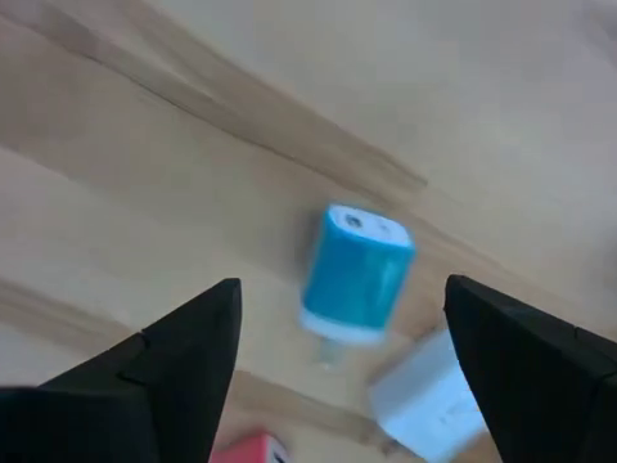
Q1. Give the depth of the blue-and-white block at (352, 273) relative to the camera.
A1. 13.4 centimeters.

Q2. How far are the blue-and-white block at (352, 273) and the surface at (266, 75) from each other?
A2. Just about 6.9 centimeters.

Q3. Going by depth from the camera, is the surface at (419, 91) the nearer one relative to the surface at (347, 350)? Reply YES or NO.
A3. YES

